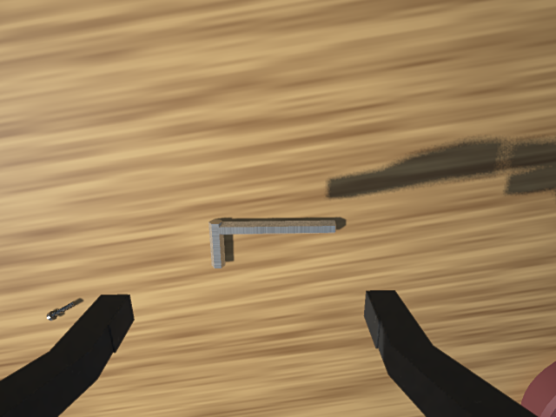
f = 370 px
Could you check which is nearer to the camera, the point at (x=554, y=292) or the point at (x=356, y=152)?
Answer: Of the point at (x=554, y=292) and the point at (x=356, y=152), nearest the camera position is the point at (x=356, y=152).
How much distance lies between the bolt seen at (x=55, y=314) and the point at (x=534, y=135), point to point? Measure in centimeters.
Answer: Taking depth into account, the bolt seen at (x=55, y=314) and the point at (x=534, y=135) are 29.1 centimeters apart.
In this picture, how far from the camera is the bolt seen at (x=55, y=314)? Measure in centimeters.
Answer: The bolt seen at (x=55, y=314) sits 22.1 centimeters from the camera.
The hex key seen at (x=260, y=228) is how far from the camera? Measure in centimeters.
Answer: From the lens, the hex key seen at (x=260, y=228) is about 20.2 centimeters away.
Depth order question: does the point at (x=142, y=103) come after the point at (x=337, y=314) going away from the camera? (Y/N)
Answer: N
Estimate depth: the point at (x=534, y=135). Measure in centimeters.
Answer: The picture puts the point at (x=534, y=135) at a depth of 19.5 centimeters.
